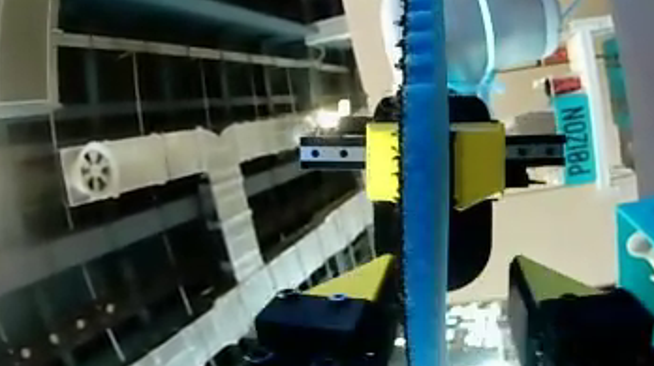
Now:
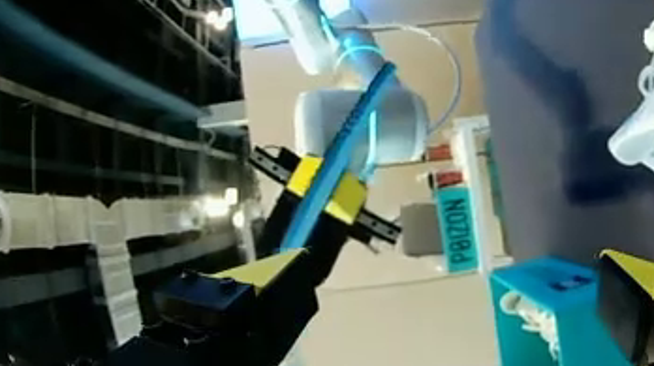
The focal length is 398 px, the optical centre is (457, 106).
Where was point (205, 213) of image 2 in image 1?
[319, 126]
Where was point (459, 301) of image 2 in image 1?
[576, 216]
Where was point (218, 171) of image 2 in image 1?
[331, 84]
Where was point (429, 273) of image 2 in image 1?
[544, 185]
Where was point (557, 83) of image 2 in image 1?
out of view
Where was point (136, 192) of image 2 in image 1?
[246, 116]
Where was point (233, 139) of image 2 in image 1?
[343, 52]
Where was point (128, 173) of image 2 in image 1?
[239, 99]
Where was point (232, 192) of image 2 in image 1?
[344, 103]
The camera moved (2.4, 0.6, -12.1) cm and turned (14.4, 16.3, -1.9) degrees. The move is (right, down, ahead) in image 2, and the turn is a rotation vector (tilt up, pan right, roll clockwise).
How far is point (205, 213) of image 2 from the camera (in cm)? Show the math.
Match in image 1: (319, 126)
Lens distortion: too large to triangulate
Depth ≈ 572.2 cm
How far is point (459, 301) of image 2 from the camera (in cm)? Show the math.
Match in image 1: (576, 216)
Lens distortion: too large to triangulate
Depth ≈ 240.6 cm
